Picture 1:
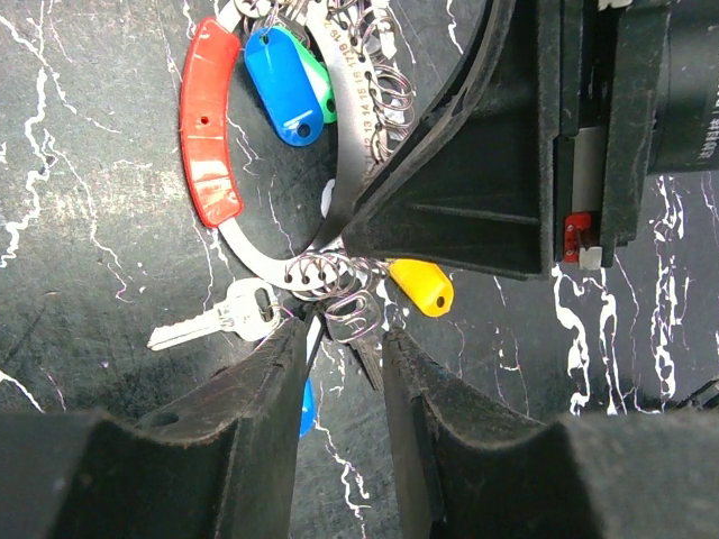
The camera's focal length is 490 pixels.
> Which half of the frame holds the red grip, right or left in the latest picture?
left
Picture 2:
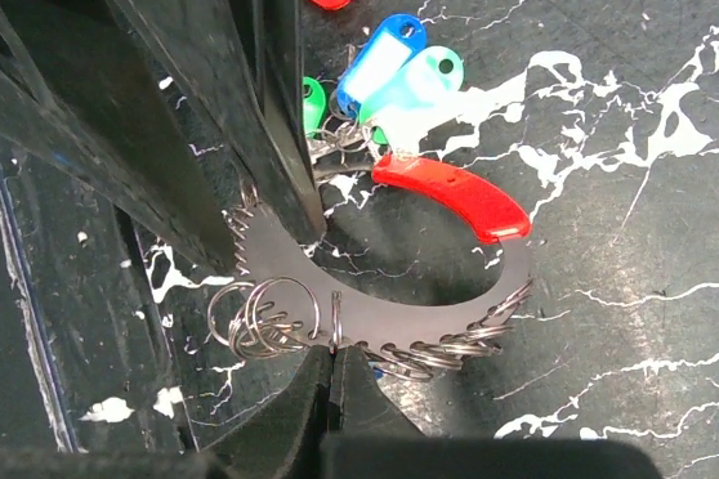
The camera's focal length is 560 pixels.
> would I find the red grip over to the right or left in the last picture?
right
